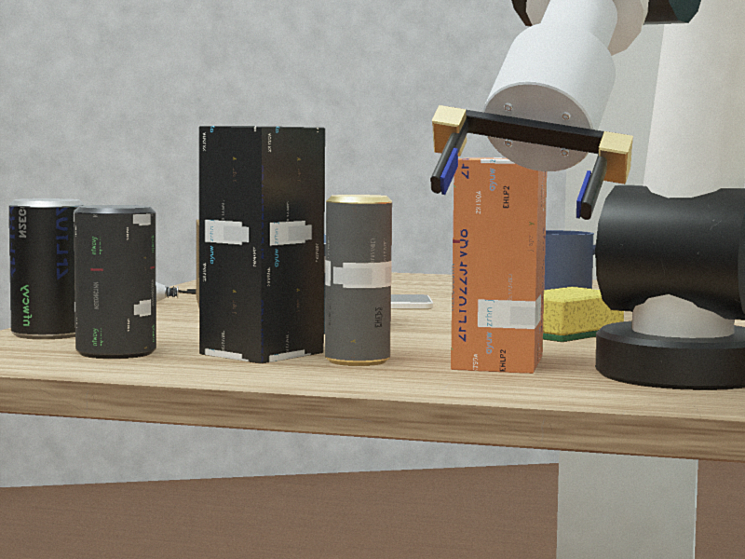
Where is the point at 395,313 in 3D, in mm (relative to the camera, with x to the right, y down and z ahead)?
(24, 35, 1394)

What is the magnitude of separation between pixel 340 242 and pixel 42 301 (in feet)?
0.972

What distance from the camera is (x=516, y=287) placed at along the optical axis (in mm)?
1036

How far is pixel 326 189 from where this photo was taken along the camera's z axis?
389.3 centimetres

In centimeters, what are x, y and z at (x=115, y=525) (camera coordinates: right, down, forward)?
(-65.5, 62.6, 341.6)

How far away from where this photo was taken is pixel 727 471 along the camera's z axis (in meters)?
4.048

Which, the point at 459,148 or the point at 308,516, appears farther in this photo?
the point at 308,516

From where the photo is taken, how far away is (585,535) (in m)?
2.367

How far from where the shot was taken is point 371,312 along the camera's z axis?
3.476 ft

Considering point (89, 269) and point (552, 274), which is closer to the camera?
point (89, 269)

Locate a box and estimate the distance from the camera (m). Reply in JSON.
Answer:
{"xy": [497, 266], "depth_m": 1.038}

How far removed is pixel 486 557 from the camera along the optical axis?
125.55 inches

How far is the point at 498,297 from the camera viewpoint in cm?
104.0

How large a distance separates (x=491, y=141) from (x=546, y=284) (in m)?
0.552

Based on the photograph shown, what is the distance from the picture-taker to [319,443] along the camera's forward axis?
396.7 cm

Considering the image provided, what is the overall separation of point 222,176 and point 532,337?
28.0 cm

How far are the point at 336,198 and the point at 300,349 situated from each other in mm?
134

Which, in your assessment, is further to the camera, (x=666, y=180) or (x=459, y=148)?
(x=666, y=180)
